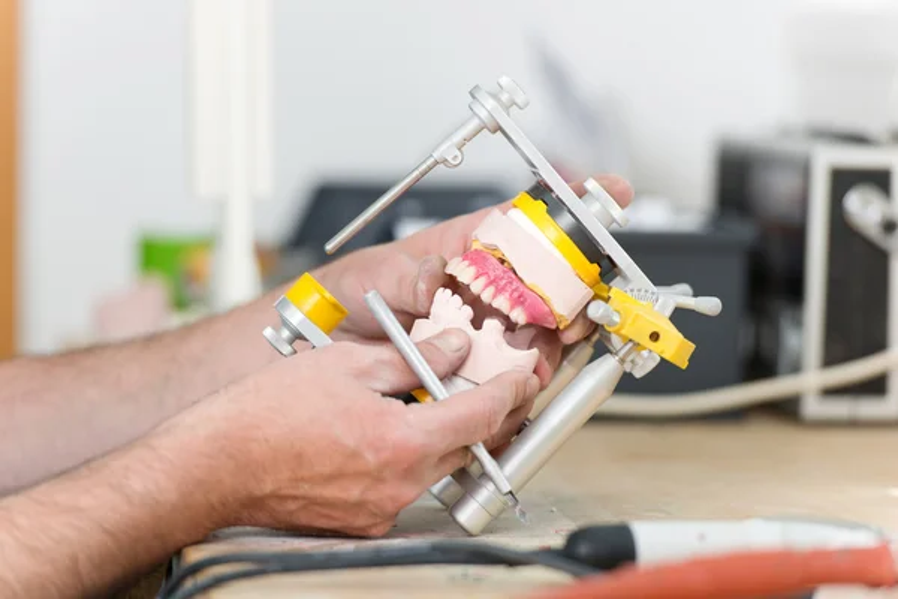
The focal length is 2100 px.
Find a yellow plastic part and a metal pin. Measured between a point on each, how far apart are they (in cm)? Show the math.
Yellow plastic part: pixel (561, 243), depth ≈ 93.9 cm
Metal pin: pixel (431, 382), depth ≈ 92.9 cm
Offset across the image ≈ 8.5 cm
Depth offset = 93.9 − 92.9 = 1.0 cm
Distance = √(offset across the image² + depth offset²) = √(8.5² + 1.0²) = 8.6 cm
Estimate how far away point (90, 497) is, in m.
0.907
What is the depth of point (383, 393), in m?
0.933
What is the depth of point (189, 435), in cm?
91.2
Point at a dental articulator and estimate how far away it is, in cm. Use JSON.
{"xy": [520, 301], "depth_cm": 94.8}
